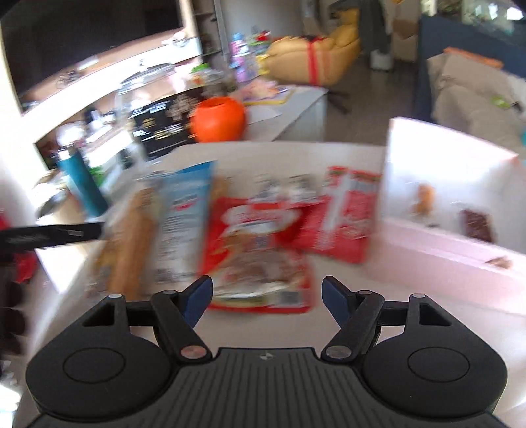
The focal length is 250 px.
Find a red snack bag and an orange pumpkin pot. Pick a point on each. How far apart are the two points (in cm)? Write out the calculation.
Red snack bag: at (256, 275), depth ≈ 19.3 cm
Orange pumpkin pot: at (218, 119), depth ≈ 55.9 cm
Gap in the image plane ≈ 31.2 cm
Depth gap = 55.9 - 19.3 = 36.6 cm
Total distance = sqrt(gap in the image plane^2 + depth gap^2) = sqrt(31.2^2 + 36.6^2) = 48.1 cm
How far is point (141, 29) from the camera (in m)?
1.380
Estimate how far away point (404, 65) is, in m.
2.472
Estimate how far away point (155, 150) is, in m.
0.663
